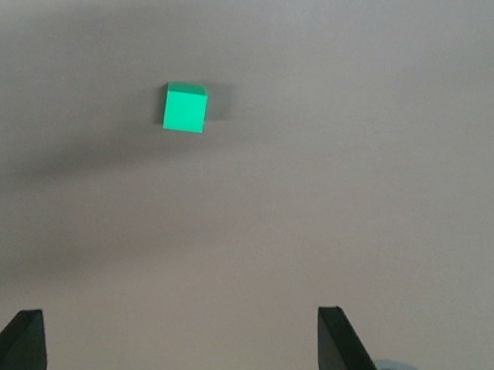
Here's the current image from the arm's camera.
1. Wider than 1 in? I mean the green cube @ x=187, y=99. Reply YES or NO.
YES
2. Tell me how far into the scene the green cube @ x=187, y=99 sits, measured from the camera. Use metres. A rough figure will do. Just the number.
0.42
